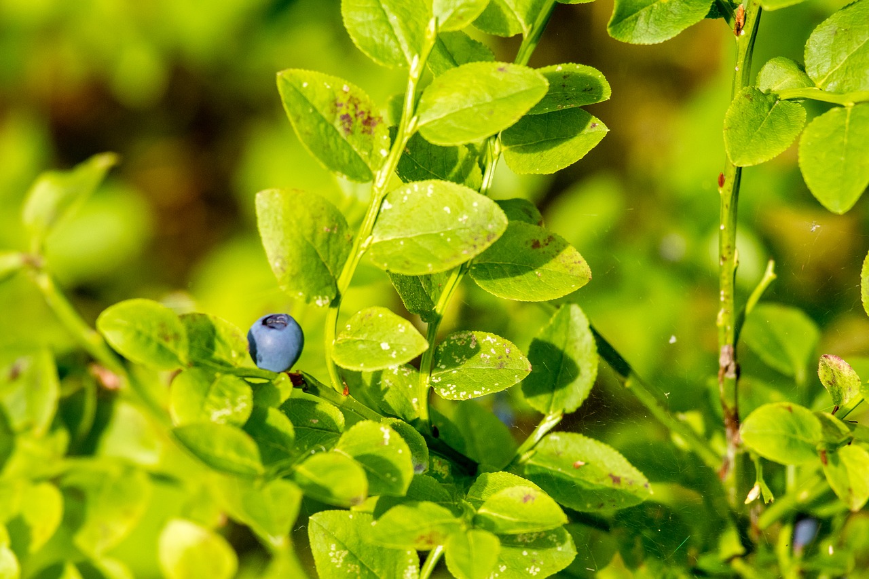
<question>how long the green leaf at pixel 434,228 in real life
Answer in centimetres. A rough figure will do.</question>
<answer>2</answer>
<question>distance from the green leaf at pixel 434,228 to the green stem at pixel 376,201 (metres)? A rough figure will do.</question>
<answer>0.01</answer>
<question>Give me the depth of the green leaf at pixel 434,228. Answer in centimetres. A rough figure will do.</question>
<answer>15</answer>
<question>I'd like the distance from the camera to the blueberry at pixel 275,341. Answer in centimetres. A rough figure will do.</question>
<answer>16</answer>
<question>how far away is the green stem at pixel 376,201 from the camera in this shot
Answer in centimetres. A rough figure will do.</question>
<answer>16</answer>
